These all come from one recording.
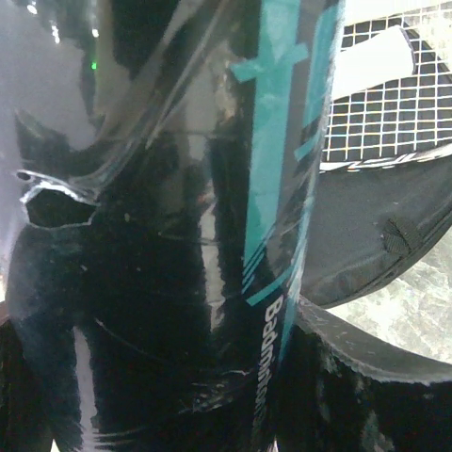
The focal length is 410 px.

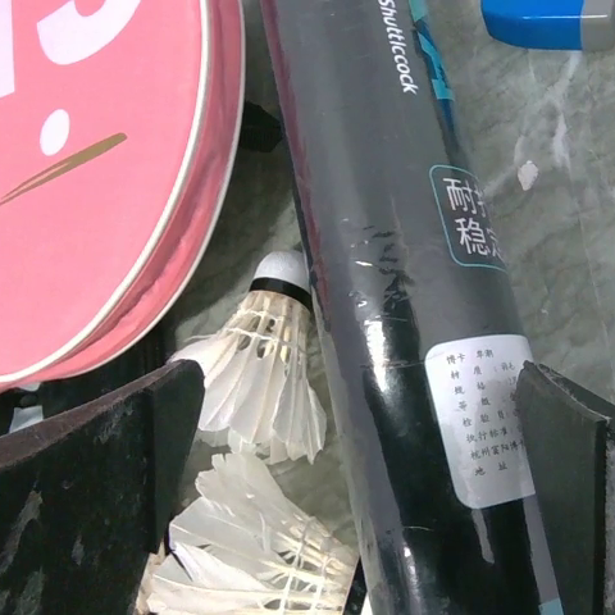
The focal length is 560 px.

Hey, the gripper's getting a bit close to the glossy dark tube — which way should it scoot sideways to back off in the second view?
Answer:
left
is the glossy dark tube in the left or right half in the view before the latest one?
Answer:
left
